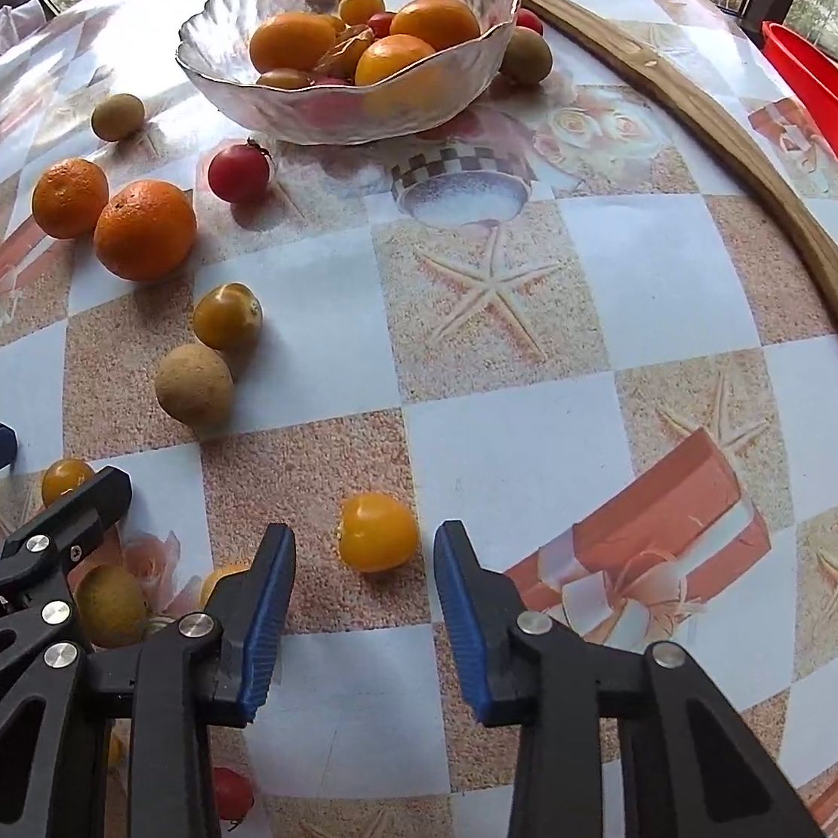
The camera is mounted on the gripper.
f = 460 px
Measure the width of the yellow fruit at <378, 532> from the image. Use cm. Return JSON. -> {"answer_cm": 2.1}
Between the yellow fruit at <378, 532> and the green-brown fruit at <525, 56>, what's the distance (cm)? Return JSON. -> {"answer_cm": 18.1}
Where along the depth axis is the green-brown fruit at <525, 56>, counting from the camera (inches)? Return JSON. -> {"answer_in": 5.1}
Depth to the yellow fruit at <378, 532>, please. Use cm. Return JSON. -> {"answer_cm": 11.5}
